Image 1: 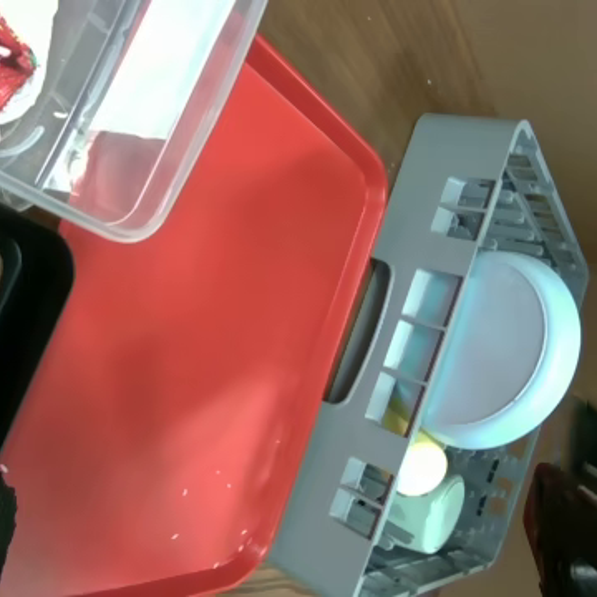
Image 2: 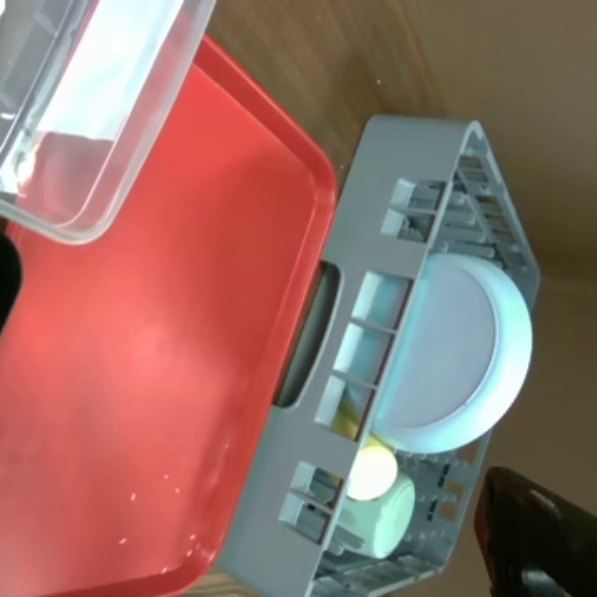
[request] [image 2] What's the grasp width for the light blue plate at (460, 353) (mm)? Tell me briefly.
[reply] Maybe 102 mm.
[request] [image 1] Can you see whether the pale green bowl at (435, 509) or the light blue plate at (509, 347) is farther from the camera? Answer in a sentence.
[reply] I think the pale green bowl.
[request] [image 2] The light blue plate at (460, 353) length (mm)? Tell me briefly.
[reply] Estimated 162 mm.
